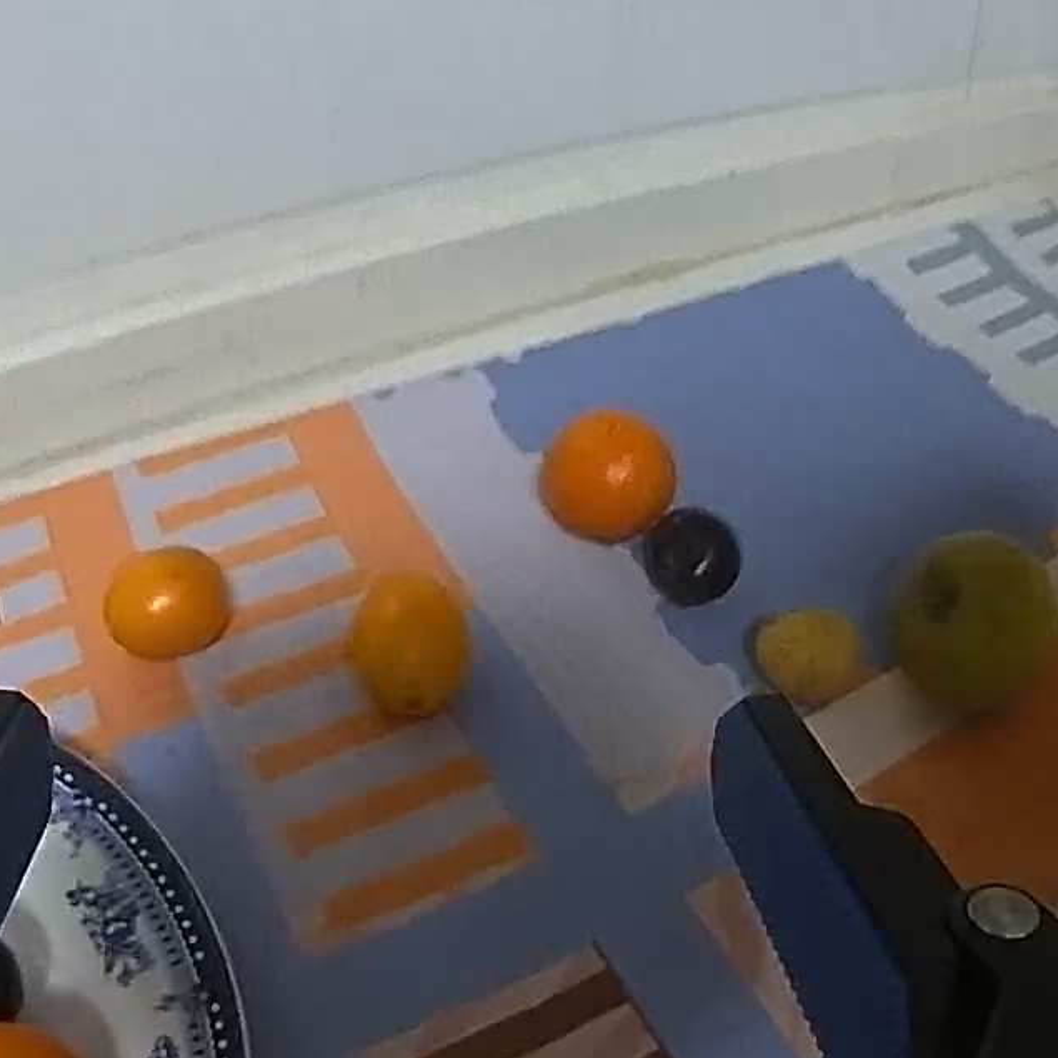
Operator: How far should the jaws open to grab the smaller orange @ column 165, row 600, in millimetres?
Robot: 36
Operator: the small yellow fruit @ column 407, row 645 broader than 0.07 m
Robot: no
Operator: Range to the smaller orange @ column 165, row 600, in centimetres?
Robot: 27.1
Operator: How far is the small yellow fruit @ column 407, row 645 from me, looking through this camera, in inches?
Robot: 9.9
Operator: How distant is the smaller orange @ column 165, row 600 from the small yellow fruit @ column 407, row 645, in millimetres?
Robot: 68
